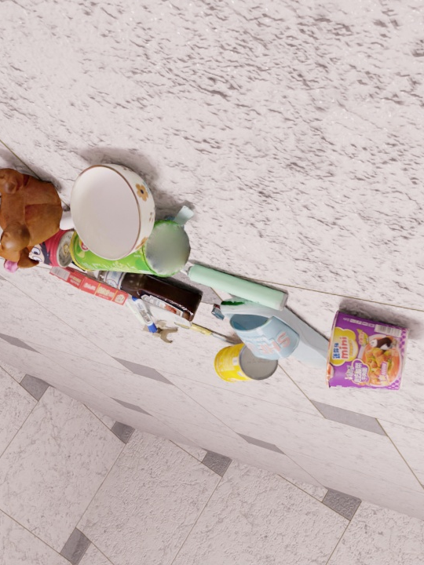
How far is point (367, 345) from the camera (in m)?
0.931
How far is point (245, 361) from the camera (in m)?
1.270
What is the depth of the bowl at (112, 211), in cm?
86.3
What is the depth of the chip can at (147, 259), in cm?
97.6
